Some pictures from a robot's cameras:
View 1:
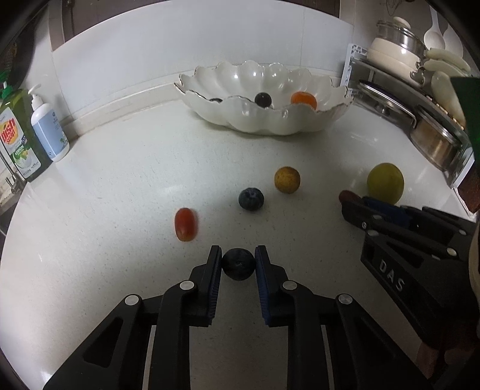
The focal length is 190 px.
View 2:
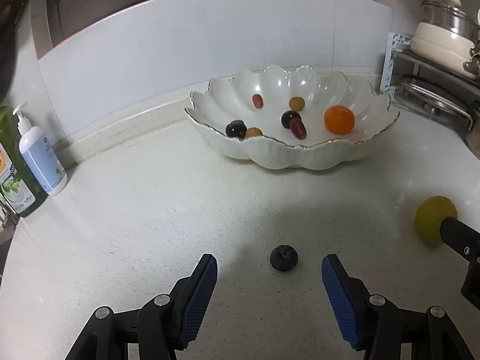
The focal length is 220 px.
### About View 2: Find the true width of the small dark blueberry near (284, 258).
It measures about 2.4cm.

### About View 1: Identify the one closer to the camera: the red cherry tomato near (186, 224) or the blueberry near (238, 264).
That would be the blueberry.

